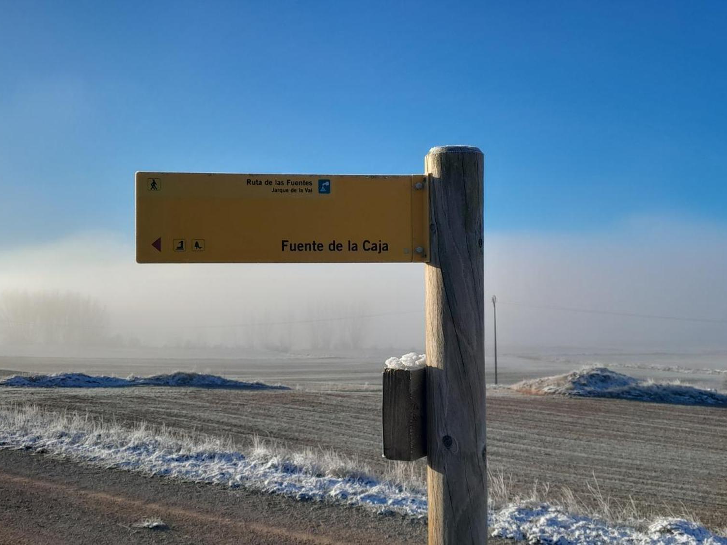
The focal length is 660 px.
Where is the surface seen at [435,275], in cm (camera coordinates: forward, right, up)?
(273, 30, -1)

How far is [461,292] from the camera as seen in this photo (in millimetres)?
2652

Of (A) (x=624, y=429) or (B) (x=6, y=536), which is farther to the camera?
(A) (x=624, y=429)

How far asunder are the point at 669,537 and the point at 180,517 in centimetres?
391

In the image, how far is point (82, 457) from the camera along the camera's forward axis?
7441 mm

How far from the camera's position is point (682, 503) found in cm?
906

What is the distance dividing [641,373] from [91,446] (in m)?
59.9

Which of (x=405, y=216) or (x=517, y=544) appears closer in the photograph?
(x=405, y=216)

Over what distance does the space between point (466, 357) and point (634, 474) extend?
10.00 metres

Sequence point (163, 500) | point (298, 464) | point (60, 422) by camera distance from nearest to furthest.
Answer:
1. point (163, 500)
2. point (298, 464)
3. point (60, 422)

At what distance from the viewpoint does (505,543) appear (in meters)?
4.86

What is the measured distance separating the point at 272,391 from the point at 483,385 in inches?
883

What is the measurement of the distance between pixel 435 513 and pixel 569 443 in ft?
42.5

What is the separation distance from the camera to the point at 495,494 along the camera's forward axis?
6781 mm

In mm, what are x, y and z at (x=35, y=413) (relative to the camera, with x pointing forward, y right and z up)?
(11609, -5766, -2480)

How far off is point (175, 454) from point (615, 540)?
15.7 feet

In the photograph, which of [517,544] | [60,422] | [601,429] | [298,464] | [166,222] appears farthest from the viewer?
[601,429]

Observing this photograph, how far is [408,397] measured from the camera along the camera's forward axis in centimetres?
271

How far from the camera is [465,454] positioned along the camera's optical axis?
2.66 meters

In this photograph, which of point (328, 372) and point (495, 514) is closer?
point (495, 514)

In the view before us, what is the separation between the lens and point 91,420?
1307 centimetres

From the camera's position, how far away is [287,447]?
12109 millimetres

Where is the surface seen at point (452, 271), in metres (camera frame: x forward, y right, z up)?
(2.66, 0.36, 0.01)
